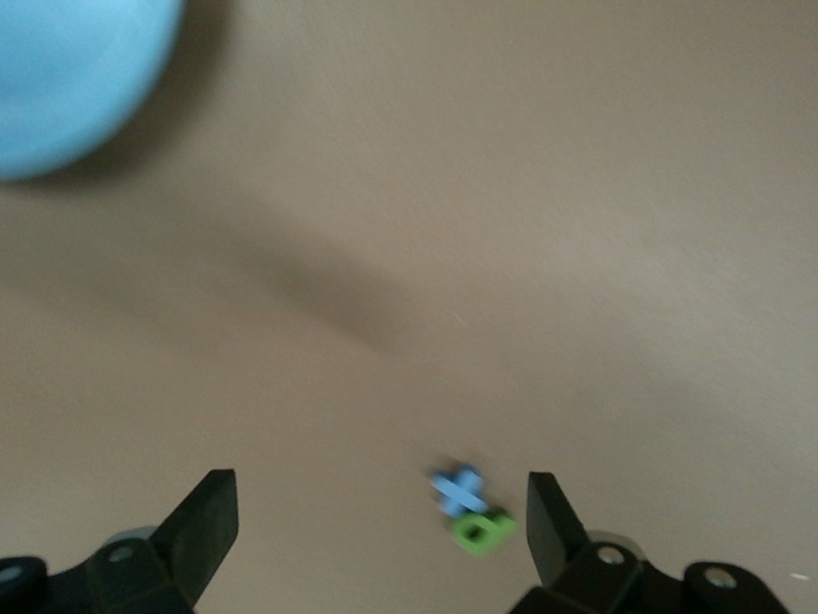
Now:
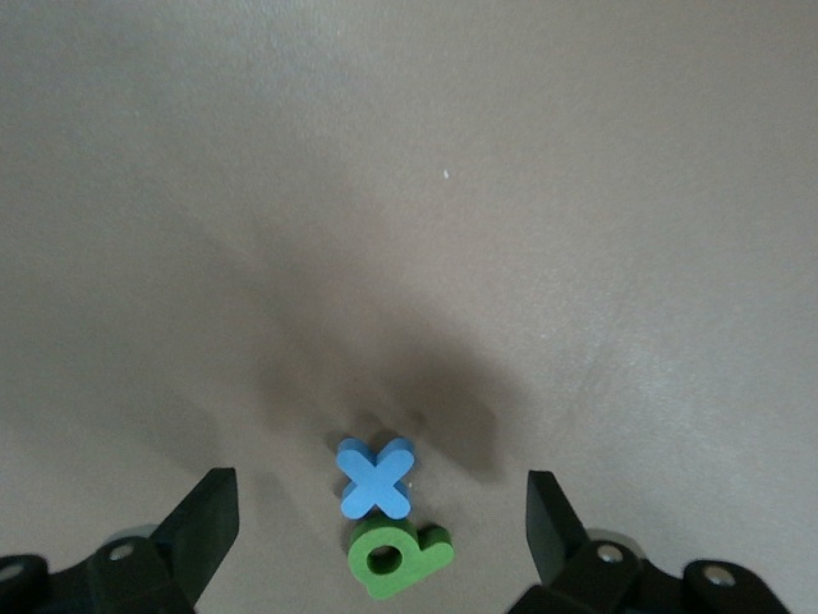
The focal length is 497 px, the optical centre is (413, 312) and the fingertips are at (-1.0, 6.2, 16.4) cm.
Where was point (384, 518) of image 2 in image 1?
[470, 511]
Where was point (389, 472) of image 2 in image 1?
[466, 486]
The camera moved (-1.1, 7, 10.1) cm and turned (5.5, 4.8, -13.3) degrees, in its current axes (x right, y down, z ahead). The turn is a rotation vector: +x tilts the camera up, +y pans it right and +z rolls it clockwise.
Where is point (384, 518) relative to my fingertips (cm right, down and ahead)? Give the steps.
In image 1: (470, 511)
Lens distortion: small
With the camera's turn undone = (470, 511) rotated by (-5.5, -4.8, 13.3) degrees = (375, 571)
Shift in y = 571 - 518 = 53 px
Pixels from centre = 571 - 312 = 259 px
Depth = (focal length × move down - pixels from centre × move ahead) / shift = (497 × 7 - 259 × 10.1) / 53 = (3479 - 2615.9) / 53 = 863.1 / 53 = 16.3 cm
Right of the camera = (x - centre x) × depth / focal length = (384 - 413) × 16.3 / 497 = -1.0 cm
Down from the camera = (y - centre y) × depth / focal length = (518 - 312) × 16.3 / 497 = 6.8 cm
Offset = (right, down, depth) - fingertips = (-1.0, 6.8, 16.3) - (-1.0, 6.2, 16.4) = (0.0, 0.6, -0.1) cm
Between the fingers? yes
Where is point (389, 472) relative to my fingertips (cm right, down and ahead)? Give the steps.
In image 1: (466, 486)
Lens distortion: small
With the camera's turn undone = (466, 486) rotated by (-5.5, -4.8, 13.3) degrees = (377, 544)
Shift in y = 544 - 472 = 72 px
Pixels from centre = 544 - 312 = 232 px
Depth = (focal length × move down - pixels from centre × move ahead) / shift = (497 × 7 - 232 × 10.1) / 72 = (3479 - 2343.2) / 72 = 1135.8 / 72 = 15.8 cm
Right of the camera = (x - centre x) × depth / focal length = (389 - 413) × 15.8 / 497 = -0.8 cm
Down from the camera = (y - centre y) × depth / focal length = (472 - 312) × 15.8 / 497 = 5.1 cm
Offset = (right, down, depth) - fingertips = (-0.8, 5.1, 15.8) - (-1.0, 6.2, 16.4) = (0.2, -1.1, -0.6) cm
Between the fingers? maybe
